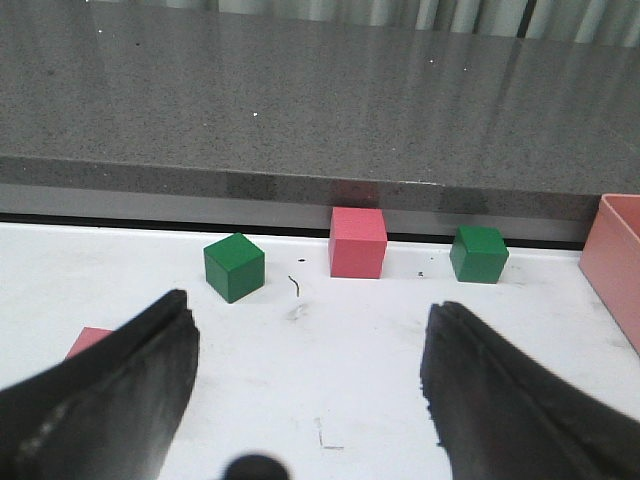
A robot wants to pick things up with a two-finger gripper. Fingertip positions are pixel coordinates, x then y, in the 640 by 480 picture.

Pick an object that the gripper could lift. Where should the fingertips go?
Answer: [[198, 282], [266, 260]]

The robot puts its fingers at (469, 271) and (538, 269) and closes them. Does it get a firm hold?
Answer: No

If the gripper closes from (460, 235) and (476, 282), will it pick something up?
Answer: No

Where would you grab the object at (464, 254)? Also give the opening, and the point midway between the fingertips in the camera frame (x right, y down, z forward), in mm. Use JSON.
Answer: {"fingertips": [[439, 254], [512, 262]], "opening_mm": 88, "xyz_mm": [188, 49, 596]}

